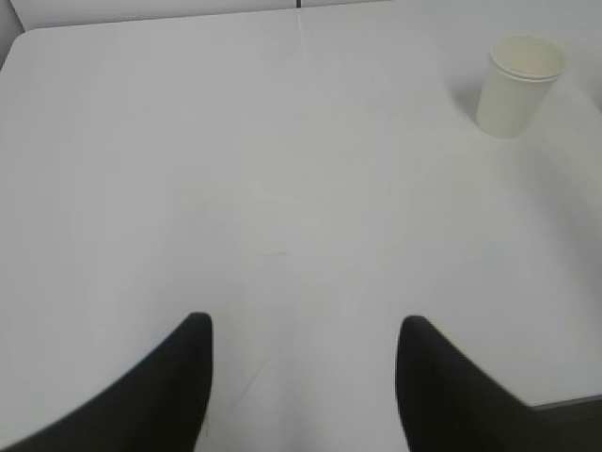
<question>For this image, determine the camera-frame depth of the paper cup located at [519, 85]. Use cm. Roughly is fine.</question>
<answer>45 centimeters</answer>
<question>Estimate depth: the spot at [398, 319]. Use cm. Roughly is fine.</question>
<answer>37 centimeters</answer>
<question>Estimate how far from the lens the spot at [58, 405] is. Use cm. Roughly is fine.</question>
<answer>33 centimeters</answer>
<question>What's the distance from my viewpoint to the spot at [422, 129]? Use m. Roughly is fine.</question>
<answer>0.52 meters</answer>
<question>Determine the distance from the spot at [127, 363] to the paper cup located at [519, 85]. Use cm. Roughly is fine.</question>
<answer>42 centimeters</answer>
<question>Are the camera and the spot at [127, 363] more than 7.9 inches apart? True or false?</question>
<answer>true</answer>
